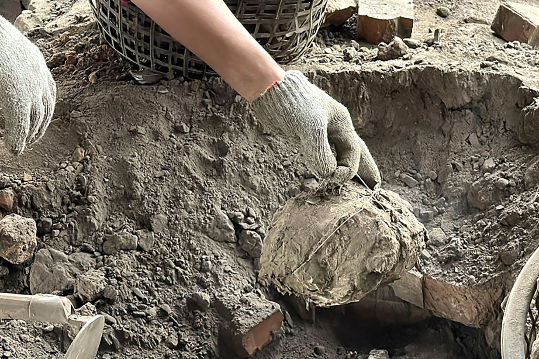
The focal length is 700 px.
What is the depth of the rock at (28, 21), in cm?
348.0
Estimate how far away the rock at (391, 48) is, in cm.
305.7
